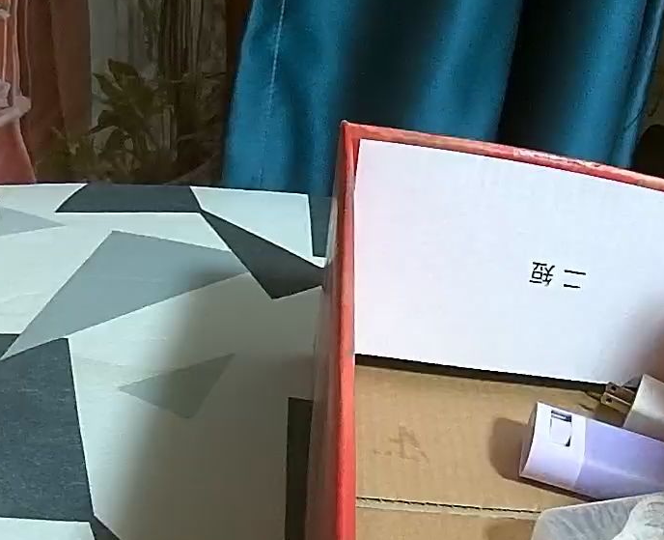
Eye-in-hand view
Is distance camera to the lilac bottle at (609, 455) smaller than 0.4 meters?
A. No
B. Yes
B
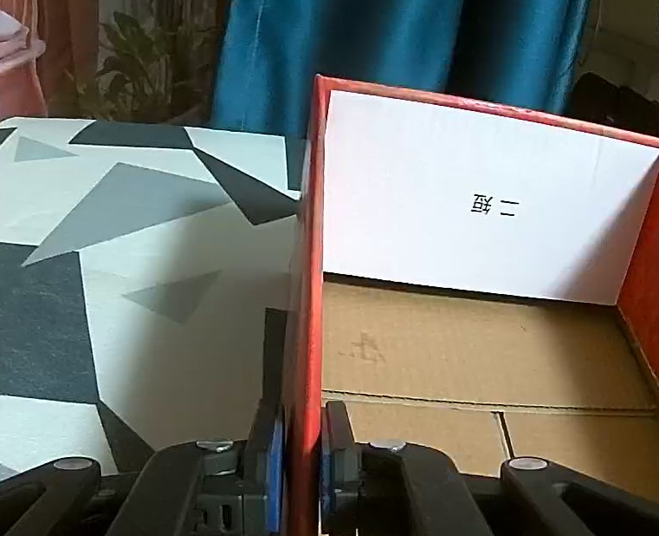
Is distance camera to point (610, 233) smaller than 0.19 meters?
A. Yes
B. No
B
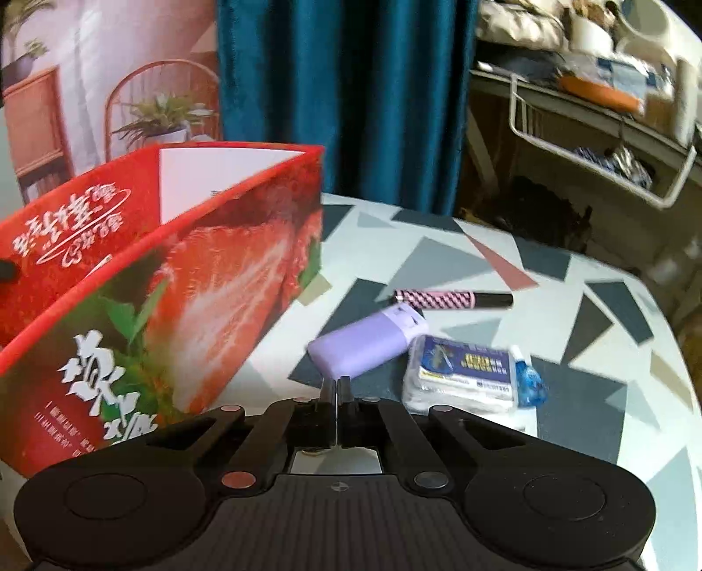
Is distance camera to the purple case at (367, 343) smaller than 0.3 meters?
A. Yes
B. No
A
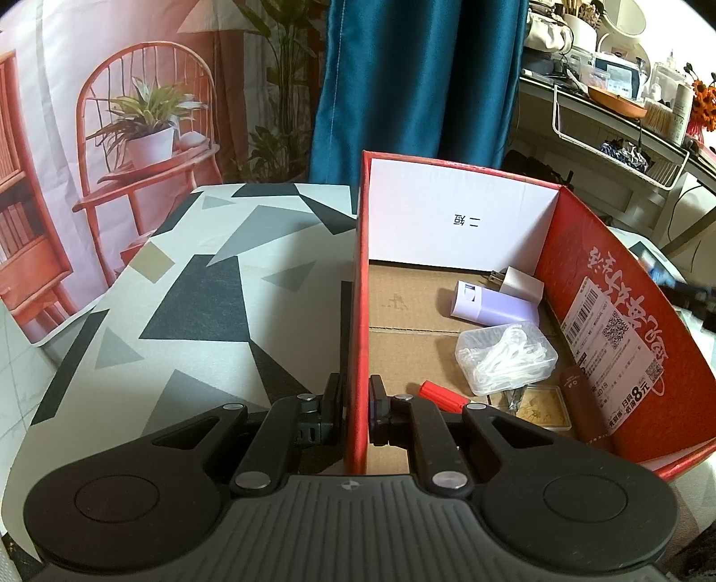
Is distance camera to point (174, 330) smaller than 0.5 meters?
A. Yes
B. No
A
